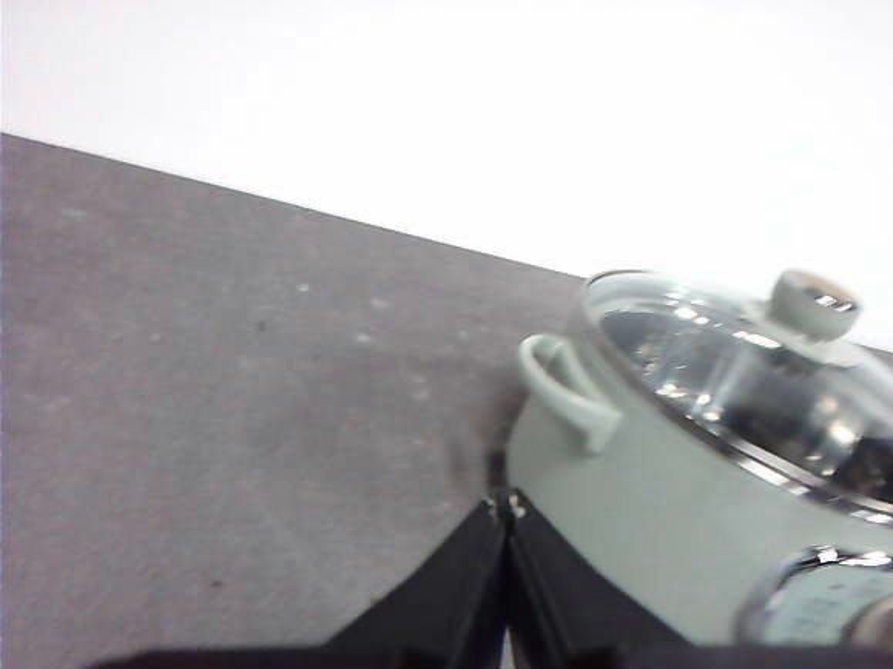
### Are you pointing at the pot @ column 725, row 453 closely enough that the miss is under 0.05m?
No

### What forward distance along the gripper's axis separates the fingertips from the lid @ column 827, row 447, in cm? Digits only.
30.2

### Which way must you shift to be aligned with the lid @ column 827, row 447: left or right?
right

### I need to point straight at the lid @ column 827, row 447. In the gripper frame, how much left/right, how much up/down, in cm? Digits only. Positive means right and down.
[21.2, 13.8]

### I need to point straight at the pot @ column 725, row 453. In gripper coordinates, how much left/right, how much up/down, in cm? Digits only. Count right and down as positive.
[9.6, 6.9]

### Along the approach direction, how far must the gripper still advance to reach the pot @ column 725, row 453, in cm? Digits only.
15.9

